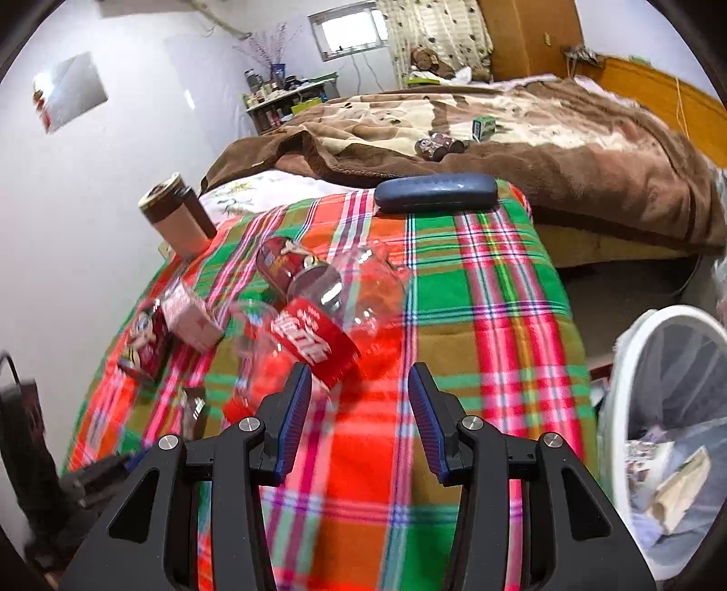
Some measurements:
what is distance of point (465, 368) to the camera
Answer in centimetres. 17.0 cm
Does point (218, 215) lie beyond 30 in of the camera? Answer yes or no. No
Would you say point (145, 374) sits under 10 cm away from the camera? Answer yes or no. No
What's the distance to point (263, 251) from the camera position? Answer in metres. 0.252 m
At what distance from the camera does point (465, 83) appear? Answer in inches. 60.9 in
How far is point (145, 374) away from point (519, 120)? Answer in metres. 1.134 m
